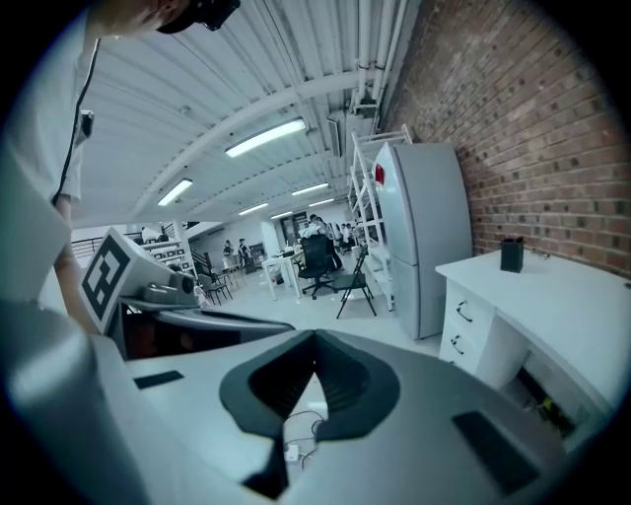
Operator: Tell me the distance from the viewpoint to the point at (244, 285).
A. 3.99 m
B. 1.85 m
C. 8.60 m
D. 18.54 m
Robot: A
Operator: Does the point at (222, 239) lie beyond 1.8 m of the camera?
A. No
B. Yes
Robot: B
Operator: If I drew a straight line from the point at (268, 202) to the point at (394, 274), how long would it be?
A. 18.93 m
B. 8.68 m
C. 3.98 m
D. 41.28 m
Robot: C
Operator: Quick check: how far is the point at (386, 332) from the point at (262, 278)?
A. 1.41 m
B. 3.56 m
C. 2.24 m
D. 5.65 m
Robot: B
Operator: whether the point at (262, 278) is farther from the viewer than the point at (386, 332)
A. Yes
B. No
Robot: A
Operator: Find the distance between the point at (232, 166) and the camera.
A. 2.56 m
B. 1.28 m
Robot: A
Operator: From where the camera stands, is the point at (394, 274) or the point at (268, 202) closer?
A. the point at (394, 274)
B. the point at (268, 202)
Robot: A
